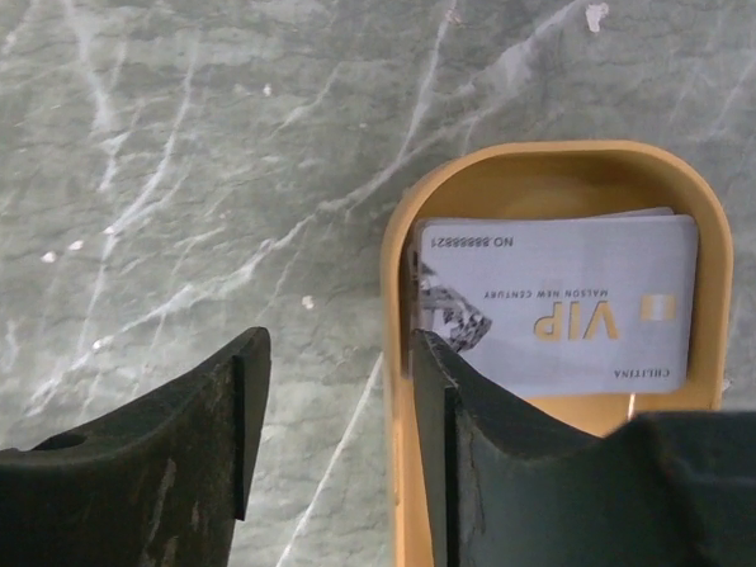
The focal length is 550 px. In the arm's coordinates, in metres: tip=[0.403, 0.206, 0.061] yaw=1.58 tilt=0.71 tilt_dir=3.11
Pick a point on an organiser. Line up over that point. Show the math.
Organiser: pixel (577, 179)
Where the gripper would land: (341, 303)
Gap right in the image ≈ 0.083 m
Gap up in the image ≈ 0.044 m
Image right, in the arm's axes = (cos(yaw), sin(yaw)) = (cos(1.58), sin(1.58)) = (-0.009, 1.000)
Image up, in the arm's axes = (-sin(yaw), cos(yaw)) = (-1.000, -0.009)
Move = gap right × image right + gap up × image up = 0.083 × (-0.009, 1.000) + 0.044 × (-1.000, -0.009) = (-0.045, 0.083) m
New position = tip + move = (0.403, 0.206) + (-0.045, 0.083) = (0.358, 0.289) m
Length of the move = √((-0.045)² + 0.083²) = 0.094 m
Lined up already (within 0.02 m)? 0.094 ≥ 0.02, so no
